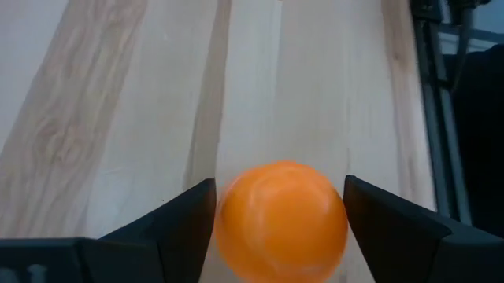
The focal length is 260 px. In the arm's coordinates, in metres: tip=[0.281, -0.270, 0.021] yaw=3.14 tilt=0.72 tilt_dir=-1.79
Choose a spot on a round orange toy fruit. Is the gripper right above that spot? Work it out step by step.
Round orange toy fruit: at (280, 230)
Spot straight below the gripper: (278, 188)
Offset right in the image ≈ -0.004 m
Offset up in the image ≈ -0.017 m
Image right, in the arm's axes = (cos(yaw), sin(yaw)) = (cos(3.14), sin(3.14)) = (-1.000, 0.002)
Image up, in the arm's axes = (-sin(yaw), cos(yaw)) = (-0.002, -1.000)
Move = offset right × image right + offset up × image up = -0.004 × (-1.000, 0.002) + (-0.017) × (-0.002, -1.000) = (0.004, 0.017) m
New position = tip + move = (0.281, -0.270) + (0.004, 0.017) = (0.285, -0.253) m
Length of the move = √(0.004² + 0.017²) = 0.017 m
Lined up (within 0.02 m)? 0.017 < 0.02, so yes
